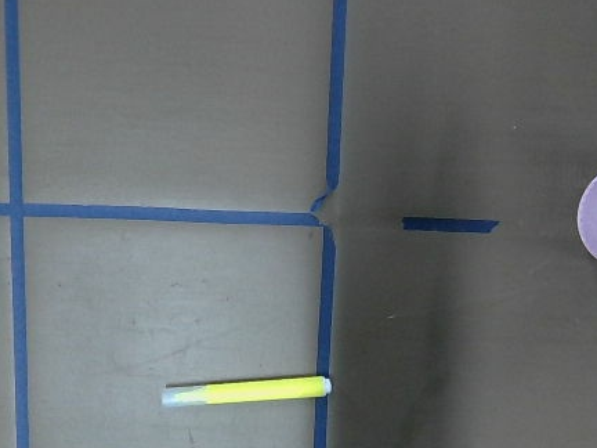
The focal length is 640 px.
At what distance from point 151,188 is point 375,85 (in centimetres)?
18.6

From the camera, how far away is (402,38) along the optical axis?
1.572 feet

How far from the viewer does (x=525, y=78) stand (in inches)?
18.95

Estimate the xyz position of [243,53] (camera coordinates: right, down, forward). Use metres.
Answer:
(-0.040, -0.126, 0.481)

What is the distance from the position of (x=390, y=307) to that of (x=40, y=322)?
0.901 feet

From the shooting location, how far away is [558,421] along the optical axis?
506 millimetres

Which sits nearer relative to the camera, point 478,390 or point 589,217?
point 589,217

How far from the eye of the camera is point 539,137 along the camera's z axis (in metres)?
0.485

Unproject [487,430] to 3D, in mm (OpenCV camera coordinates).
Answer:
(153, 168, 507)

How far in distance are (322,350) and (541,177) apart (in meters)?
0.215

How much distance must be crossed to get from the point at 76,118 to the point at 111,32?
0.068 metres

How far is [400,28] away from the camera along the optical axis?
1.570 ft

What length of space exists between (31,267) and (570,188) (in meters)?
0.420

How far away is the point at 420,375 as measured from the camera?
0.503 m

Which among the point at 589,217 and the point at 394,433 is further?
the point at 394,433

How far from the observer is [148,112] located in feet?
1.593

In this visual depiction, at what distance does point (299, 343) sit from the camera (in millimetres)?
501

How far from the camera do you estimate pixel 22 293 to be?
499mm

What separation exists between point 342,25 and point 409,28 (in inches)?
1.96

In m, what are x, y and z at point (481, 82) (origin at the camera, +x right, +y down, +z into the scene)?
(0.137, -0.105, 0.482)
